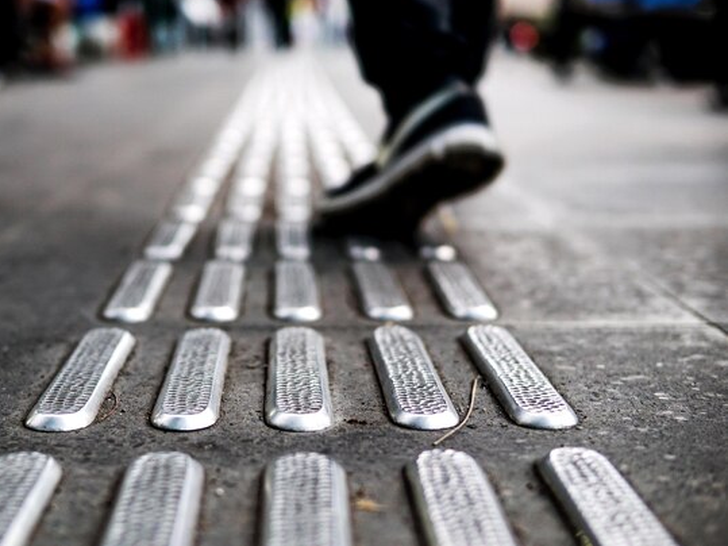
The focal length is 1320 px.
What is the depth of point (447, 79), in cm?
131.5
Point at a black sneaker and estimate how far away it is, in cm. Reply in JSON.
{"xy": [418, 169], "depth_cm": 127.2}
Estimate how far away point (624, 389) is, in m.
0.987
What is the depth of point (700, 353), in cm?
105.4
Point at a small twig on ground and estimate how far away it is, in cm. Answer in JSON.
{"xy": [465, 416], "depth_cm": 94.0}
